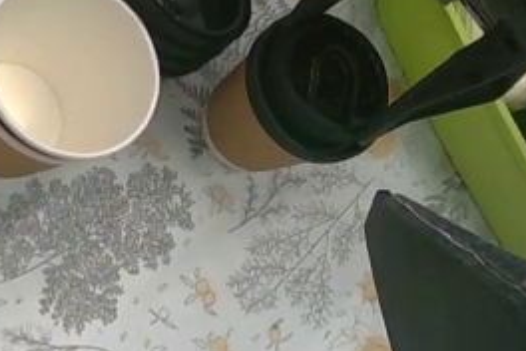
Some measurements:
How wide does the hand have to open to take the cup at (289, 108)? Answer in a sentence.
That'd be about 102 mm.
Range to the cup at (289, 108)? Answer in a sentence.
The cup at (289, 108) sits about 413 mm away.
